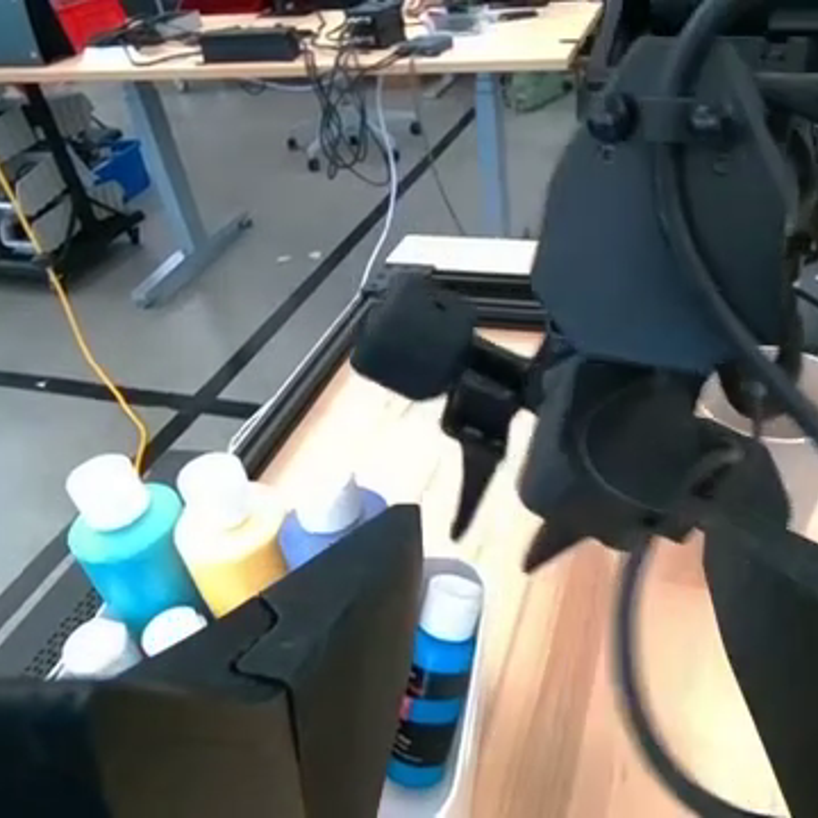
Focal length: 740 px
Left or right: which way must the jaws travel to line up with the yellow bottle at (x=226, y=535)?
(A) right
(B) left
B
The tall white cup at (x=800, y=466) on the left side of the tool?
(A) Yes
(B) No
B
In this image, how far are the gripper's fingertips from the blue bottle at (x=119, y=537)?
(A) 125 centimeters
(B) 46 centimeters
(C) 75 centimeters
(D) 28 centimeters
D
